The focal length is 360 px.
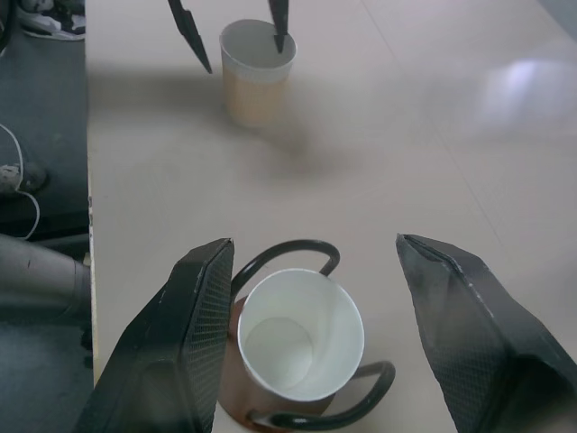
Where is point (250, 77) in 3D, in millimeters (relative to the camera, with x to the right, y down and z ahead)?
(-30, -125, 319)

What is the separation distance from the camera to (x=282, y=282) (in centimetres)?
22.5

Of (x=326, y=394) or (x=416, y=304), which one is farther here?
(x=326, y=394)

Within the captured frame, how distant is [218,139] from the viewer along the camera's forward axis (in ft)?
1.20

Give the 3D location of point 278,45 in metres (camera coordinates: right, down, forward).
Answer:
(-0.006, -0.167, 0.345)

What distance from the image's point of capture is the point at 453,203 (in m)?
0.39

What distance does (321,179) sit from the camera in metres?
0.36

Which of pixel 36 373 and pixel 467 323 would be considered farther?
pixel 36 373

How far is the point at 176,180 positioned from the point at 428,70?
385 millimetres

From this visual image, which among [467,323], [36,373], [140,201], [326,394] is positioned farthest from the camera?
[36,373]

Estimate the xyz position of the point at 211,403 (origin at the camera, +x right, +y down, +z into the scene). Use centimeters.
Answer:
(-1.5, 4.0, 7.5)

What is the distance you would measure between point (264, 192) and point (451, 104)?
0.984ft

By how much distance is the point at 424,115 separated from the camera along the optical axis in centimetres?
44.8

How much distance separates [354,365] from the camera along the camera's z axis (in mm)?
190

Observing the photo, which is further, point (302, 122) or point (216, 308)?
point (302, 122)

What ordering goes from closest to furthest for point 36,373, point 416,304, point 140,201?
1. point 416,304
2. point 140,201
3. point 36,373

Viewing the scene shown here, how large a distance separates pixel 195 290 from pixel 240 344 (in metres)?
0.15

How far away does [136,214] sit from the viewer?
314 mm

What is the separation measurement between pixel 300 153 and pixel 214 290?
0.31 metres

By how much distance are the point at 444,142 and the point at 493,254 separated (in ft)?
0.48

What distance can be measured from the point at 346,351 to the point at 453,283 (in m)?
0.16

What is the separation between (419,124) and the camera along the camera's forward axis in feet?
1.44

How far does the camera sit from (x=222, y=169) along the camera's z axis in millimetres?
351
